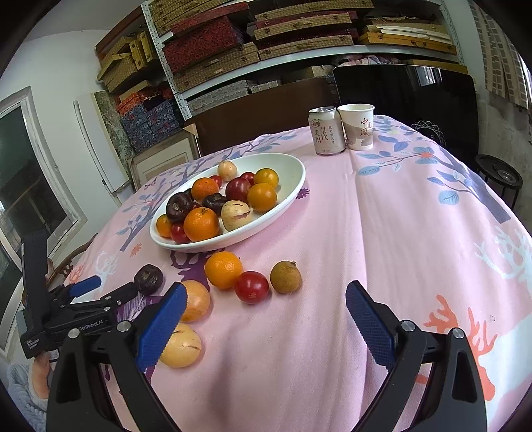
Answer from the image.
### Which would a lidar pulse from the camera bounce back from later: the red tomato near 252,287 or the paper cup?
the paper cup

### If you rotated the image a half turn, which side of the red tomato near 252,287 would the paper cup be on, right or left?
left

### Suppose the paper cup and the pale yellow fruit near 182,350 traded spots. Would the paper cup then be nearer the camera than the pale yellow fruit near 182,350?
yes

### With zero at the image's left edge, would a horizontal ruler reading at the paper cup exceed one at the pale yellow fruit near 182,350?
yes

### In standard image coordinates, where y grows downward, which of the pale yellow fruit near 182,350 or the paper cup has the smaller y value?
the paper cup

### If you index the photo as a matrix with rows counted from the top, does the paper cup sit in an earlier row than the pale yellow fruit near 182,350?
yes

